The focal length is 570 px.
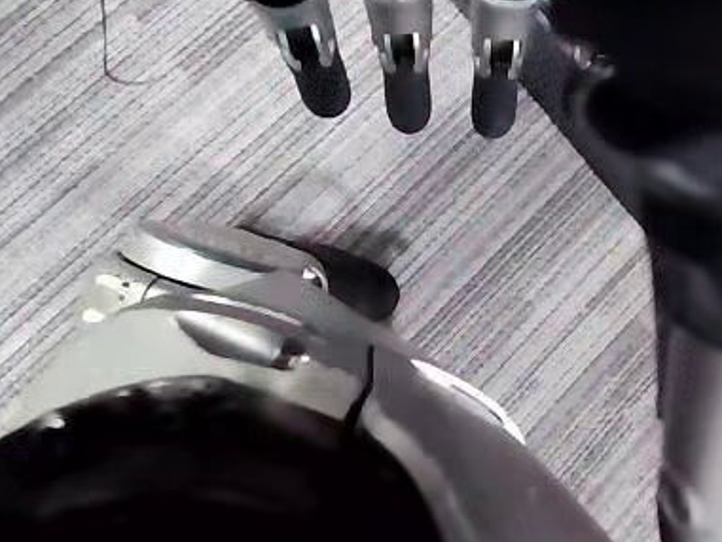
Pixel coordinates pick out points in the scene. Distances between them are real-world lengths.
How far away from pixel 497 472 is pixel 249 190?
0.491 metres

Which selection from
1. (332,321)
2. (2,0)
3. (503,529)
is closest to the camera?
(503,529)

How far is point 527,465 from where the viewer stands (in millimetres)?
131

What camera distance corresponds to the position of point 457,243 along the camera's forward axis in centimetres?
58.4

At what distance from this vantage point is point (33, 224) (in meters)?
0.575

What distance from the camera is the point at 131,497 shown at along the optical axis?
12.0 cm

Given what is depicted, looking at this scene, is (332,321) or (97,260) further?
(97,260)

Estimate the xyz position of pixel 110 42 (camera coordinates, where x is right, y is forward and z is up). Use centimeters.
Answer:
(-22.1, 57.2, 20.8)

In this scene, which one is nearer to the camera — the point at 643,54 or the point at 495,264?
the point at 643,54

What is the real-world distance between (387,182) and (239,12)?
0.210m

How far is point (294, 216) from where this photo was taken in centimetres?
58.1

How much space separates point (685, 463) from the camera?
0.294ft

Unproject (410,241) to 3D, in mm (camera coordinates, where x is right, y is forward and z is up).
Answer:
(52, 583, 30)

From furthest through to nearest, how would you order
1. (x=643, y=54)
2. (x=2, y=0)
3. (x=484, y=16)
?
(x=2, y=0) → (x=484, y=16) → (x=643, y=54)

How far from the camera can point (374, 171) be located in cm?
58.0

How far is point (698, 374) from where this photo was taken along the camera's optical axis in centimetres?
7.9

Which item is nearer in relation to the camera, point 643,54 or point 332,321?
point 643,54

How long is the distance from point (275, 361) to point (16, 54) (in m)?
0.528

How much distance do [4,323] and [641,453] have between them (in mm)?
639

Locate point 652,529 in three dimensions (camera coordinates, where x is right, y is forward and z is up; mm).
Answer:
(328, 602, -293)

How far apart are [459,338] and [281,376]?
0.443 metres

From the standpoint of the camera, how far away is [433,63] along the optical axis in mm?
577

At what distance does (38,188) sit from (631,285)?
585 mm
